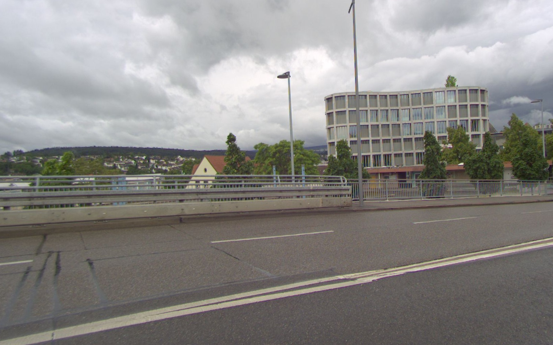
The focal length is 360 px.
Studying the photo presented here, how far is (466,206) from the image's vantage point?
14.5 m

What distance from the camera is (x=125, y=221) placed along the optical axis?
9.61 metres

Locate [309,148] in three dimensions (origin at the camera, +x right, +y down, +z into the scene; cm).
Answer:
(611, -422, 6570)

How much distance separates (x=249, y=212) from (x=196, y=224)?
1710 millimetres

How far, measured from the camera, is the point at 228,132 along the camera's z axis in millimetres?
14632

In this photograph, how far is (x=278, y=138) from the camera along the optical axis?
206ft

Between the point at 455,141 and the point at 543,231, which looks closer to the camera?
the point at 543,231

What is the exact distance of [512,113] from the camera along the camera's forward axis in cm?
5981

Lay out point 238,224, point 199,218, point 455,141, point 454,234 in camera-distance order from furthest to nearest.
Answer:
point 455,141 > point 238,224 > point 199,218 > point 454,234

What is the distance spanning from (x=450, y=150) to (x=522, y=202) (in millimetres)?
47601

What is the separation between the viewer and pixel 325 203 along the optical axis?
12.9 metres

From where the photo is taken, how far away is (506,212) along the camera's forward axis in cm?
1183

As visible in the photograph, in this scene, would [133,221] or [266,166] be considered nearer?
[133,221]

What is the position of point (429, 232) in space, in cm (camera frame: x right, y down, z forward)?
(352, 132, 813)

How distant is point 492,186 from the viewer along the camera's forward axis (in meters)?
22.9

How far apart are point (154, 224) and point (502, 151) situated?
213 ft

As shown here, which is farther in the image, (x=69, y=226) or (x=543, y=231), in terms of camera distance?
(x=69, y=226)

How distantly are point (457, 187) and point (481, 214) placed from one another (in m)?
9.29

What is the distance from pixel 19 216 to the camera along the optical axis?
869cm

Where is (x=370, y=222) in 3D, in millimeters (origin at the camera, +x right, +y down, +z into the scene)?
(2532, 1304, 9578)

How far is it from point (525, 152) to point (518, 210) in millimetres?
16367

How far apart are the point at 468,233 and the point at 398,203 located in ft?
22.5

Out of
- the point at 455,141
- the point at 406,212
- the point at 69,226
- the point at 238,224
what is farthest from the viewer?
the point at 455,141
